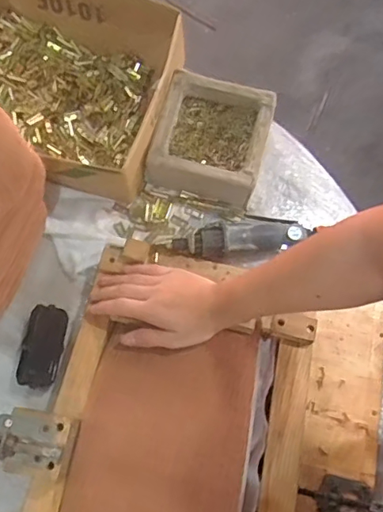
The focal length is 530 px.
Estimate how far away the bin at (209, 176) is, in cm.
78.9
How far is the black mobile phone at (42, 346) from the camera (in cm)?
72.9
